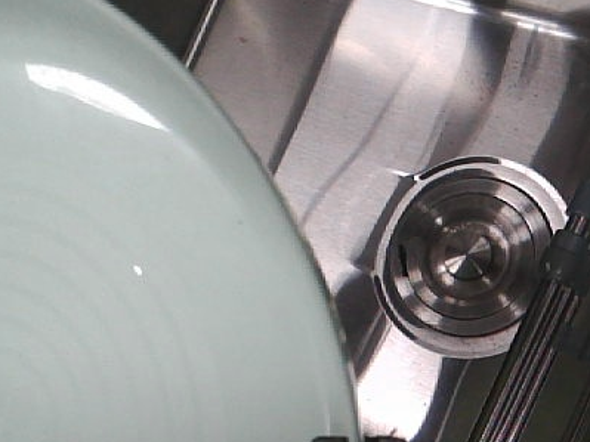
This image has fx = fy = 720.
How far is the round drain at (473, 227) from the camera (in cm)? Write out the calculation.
Physical span ≈ 13.6 cm
Edges: (422, 343), (504, 159)
Span in pixels = √((504 - 422)² + (343 - 159)²) = 201 px
Distance = focal length · physical span / span in pixels = 720 · 13.6 / 201 = 48.7 cm
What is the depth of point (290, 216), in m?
0.12
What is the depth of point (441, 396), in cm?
47.2
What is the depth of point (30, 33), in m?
0.13
